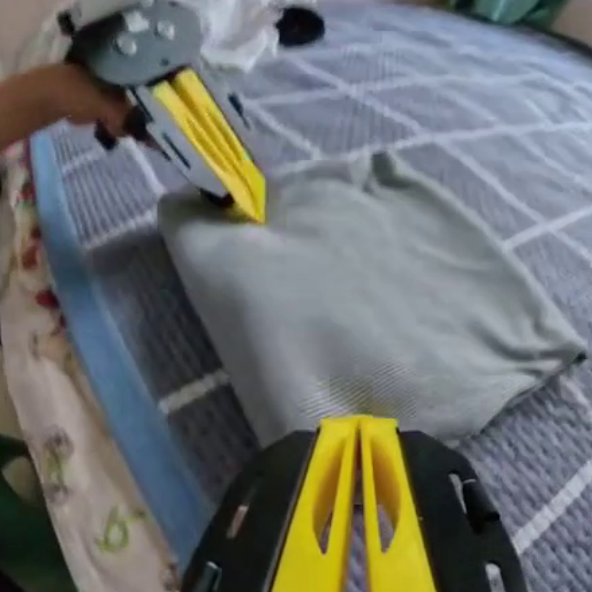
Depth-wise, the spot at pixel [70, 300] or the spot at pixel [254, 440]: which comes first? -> the spot at pixel [254, 440]
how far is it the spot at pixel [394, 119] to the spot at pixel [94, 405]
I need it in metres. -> 0.481 m
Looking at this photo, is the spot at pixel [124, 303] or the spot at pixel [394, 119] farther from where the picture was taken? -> the spot at pixel [394, 119]
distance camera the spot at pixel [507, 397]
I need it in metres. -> 0.204 m
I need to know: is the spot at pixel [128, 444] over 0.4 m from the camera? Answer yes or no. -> no
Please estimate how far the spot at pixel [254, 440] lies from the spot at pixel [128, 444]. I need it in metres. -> 0.081 m
